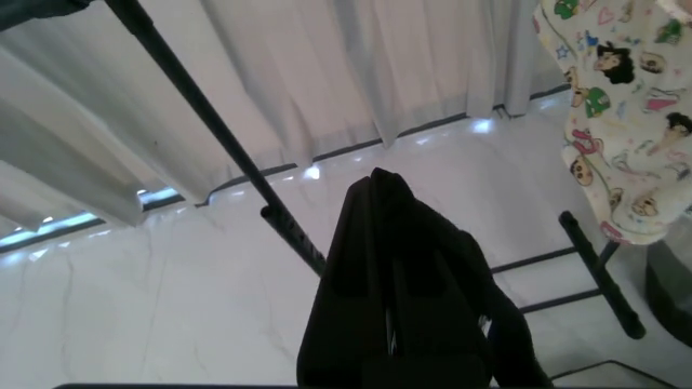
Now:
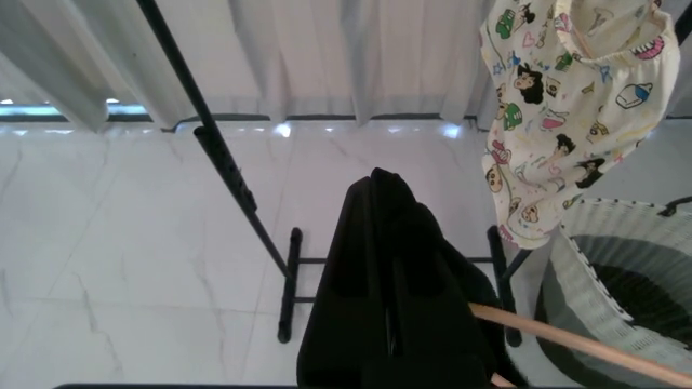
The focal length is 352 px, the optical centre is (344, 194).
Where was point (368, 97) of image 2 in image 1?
[389, 117]
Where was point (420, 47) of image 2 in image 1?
[429, 53]
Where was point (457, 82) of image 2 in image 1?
[477, 76]
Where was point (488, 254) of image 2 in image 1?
[570, 243]
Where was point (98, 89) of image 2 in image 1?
[128, 184]
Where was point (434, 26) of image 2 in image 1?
[439, 29]
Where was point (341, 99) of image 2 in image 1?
[362, 127]
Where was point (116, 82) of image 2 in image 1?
[142, 173]
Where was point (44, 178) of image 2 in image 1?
[99, 284]
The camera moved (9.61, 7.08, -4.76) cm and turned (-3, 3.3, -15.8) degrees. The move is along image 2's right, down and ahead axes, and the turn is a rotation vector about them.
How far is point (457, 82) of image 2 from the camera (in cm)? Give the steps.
Match in image 1: (477, 76)
Lens distortion: small
Corrected for the turn = (477, 76) rotated by (3, -3.3, 15.8) degrees = (486, 96)
Shift in x = 486 - 457 = 29 px
Pixels from centre = 486 - 344 = 142 px
Depth = (focal length * move right - pixels from centre * move ahead) / shift = (352 * 9.61 - 142 * (-4.76)) / 29 = (3382.72 - (-675.92)) / 29 = 4058.64 / 29 = 140.0 cm
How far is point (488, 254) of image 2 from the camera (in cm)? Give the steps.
Match in image 1: (570, 243)
Lens distortion: small
Corrected for the turn = (570, 243) rotated by (3, -3.3, 15.8) degrees = (522, 278)
Shift in x = 522 - 488 = 34 px
Pixels from centre = 522 - 344 = 178 px
Depth = (focal length * move right - pixels from centre * move ahead) / shift = (352 * 9.61 - 178 * (-4.76)) / 34 = (3382.72 - (-847.28)) / 34 = 4230 / 34 = 124.4 cm
